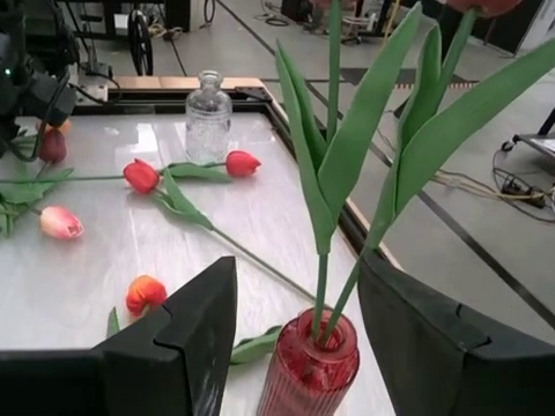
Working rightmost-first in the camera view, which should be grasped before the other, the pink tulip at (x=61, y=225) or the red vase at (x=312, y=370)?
The red vase.

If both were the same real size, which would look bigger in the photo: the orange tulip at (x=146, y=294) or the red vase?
The red vase.

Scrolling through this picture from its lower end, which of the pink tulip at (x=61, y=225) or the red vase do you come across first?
The red vase.

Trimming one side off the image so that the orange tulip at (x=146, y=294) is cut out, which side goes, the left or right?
Left.

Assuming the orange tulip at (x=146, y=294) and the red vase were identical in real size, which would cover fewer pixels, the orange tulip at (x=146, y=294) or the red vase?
The orange tulip.

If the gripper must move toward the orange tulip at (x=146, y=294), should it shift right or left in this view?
Left.

